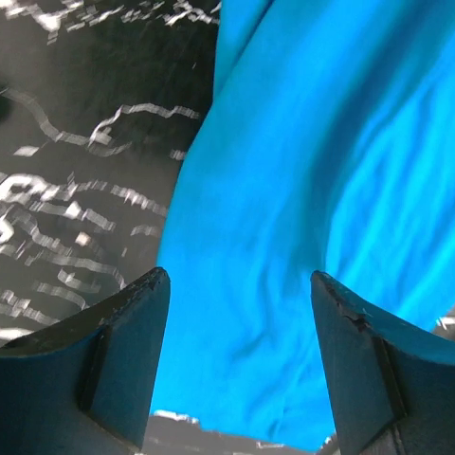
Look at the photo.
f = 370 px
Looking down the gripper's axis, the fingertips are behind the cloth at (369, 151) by 6.5 centimeters.
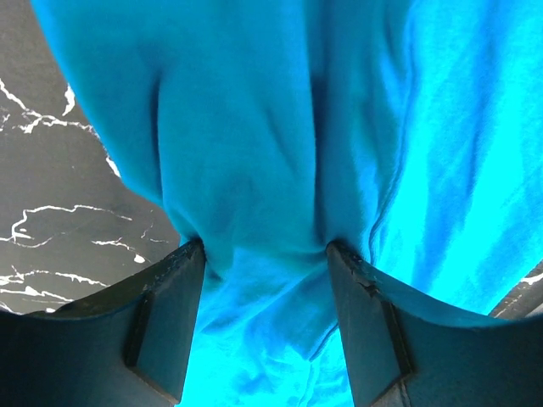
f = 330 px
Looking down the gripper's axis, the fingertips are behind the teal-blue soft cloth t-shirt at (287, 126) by 1.1 centimeters.
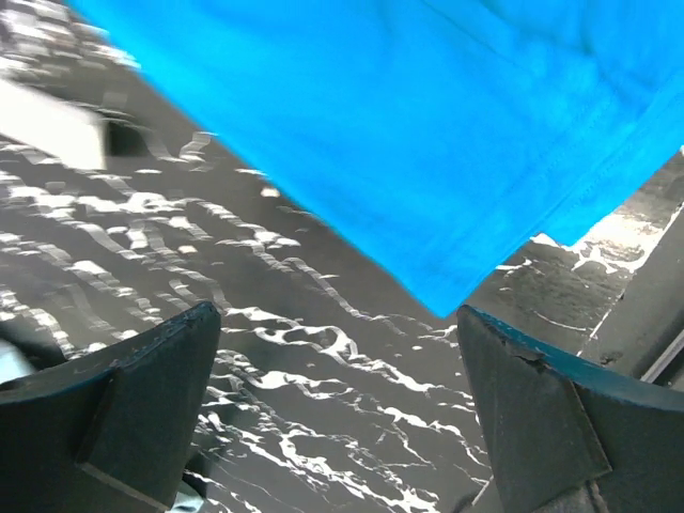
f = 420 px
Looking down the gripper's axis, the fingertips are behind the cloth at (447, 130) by 9.0 centimeters.
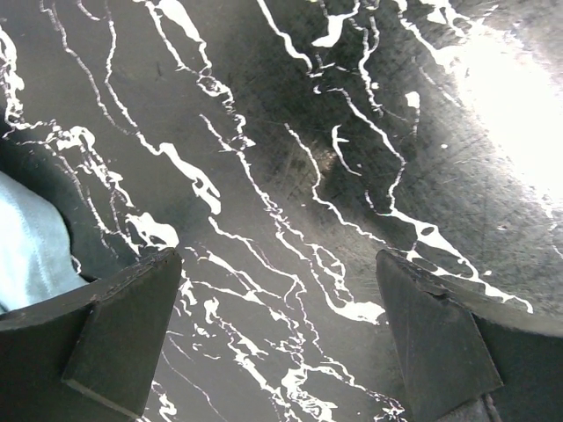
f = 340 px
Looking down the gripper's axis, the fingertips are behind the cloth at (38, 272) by 4.2 centimeters.
